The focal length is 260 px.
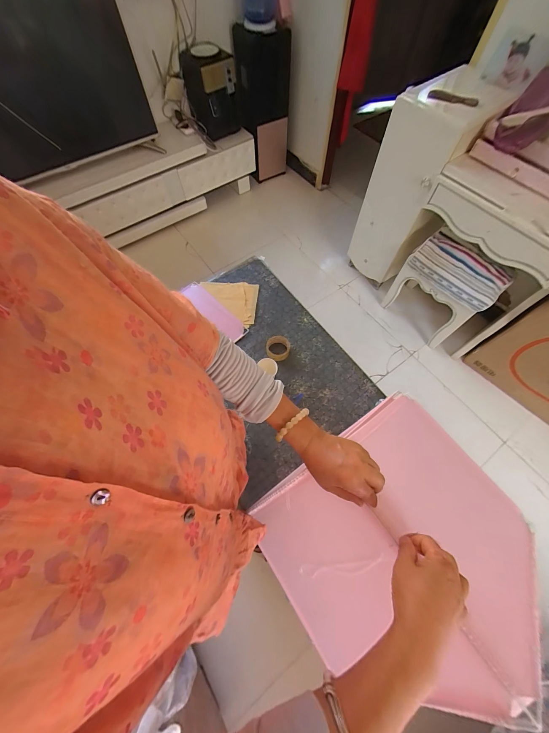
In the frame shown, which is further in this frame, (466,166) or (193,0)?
(193,0)

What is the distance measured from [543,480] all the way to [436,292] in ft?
3.489

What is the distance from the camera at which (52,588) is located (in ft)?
0.432

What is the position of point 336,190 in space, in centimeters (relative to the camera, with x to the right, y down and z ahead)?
(57.4, -162.4, 238.5)

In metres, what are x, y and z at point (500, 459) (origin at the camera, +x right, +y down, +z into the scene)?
(1.131, 0.464, 1.295)

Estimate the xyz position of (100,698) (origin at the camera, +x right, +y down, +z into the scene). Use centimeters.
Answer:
(-9.6, 18.4, 14.3)

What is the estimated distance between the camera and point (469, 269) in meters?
1.202

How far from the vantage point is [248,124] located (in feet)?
5.819

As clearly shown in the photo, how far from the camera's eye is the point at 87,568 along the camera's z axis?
14.6 cm

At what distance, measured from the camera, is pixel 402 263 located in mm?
1495

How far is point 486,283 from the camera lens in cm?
117.7

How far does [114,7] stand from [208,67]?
1.583ft

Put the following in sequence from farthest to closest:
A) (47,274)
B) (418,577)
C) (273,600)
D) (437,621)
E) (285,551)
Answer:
(273,600), (285,551), (418,577), (437,621), (47,274)

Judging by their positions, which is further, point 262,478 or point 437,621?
point 262,478

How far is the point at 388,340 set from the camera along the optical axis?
60.99 inches

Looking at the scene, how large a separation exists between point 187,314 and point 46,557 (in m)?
0.216

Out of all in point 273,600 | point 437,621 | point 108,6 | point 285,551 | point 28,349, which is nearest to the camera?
point 28,349

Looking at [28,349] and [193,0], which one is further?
[193,0]

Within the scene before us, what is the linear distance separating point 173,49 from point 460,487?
2361mm

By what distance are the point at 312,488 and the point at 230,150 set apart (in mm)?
2258

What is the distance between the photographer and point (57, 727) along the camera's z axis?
0.412ft

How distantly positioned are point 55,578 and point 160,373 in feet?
0.427

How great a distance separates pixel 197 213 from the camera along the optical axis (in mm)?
2012
